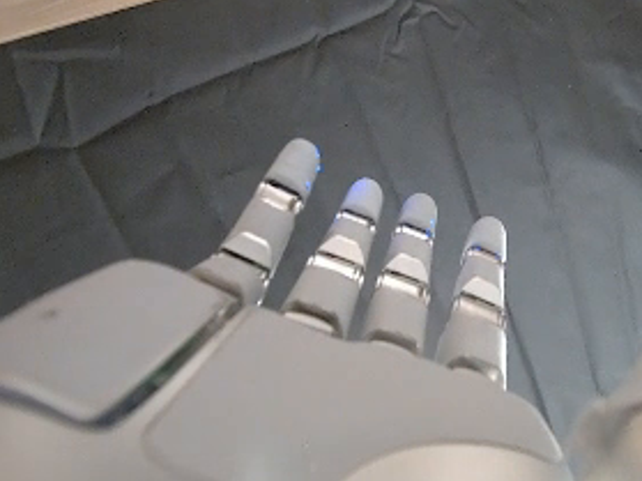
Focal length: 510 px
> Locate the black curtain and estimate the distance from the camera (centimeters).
(146, 205), 61 centimeters
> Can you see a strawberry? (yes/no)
no
